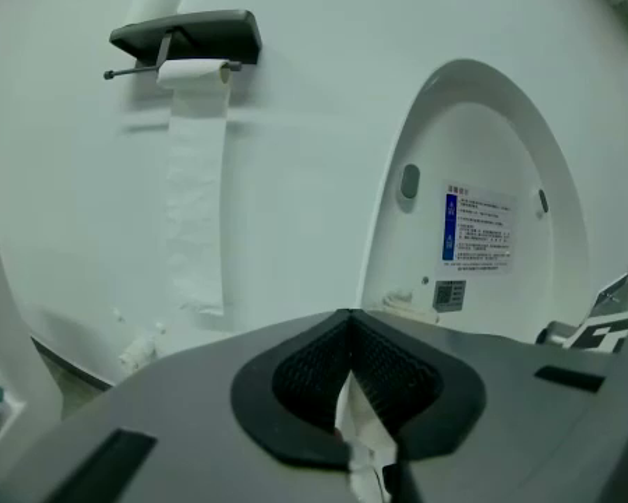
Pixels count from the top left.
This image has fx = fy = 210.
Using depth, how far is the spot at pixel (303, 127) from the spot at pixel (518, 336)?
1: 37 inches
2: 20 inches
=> 2
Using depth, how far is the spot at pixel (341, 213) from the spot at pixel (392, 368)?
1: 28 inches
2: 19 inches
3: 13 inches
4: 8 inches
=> 3
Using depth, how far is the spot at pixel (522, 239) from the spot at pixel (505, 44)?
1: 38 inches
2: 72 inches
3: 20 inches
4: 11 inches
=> 3
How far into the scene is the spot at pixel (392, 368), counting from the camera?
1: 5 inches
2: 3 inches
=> 2
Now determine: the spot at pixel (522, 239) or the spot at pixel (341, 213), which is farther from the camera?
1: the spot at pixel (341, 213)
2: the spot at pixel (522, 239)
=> 1
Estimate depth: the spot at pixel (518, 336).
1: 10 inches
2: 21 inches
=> 1
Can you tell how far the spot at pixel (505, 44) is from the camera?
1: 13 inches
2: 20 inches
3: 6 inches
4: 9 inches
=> 4
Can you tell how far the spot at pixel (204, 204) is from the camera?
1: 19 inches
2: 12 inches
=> 2
